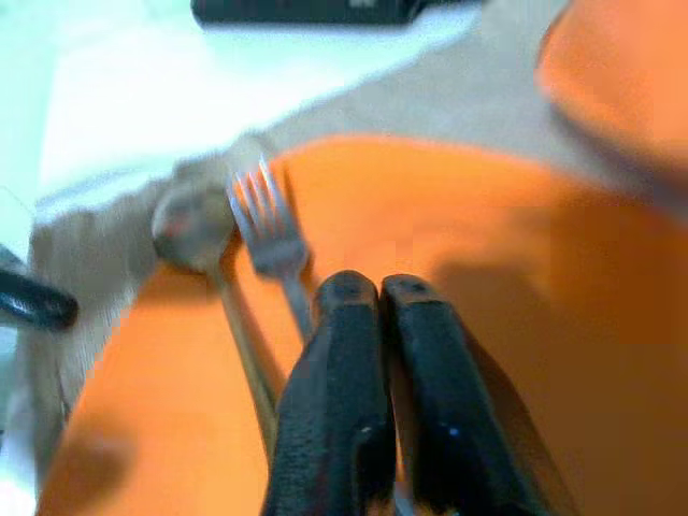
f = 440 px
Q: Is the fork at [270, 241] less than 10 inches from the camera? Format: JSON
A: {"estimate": true}
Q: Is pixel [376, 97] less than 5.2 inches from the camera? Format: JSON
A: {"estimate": false}
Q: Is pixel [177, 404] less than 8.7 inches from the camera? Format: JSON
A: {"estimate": true}
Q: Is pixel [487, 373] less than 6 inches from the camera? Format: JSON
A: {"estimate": true}
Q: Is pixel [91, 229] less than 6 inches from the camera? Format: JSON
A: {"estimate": false}
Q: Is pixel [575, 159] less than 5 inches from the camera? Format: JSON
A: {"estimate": false}
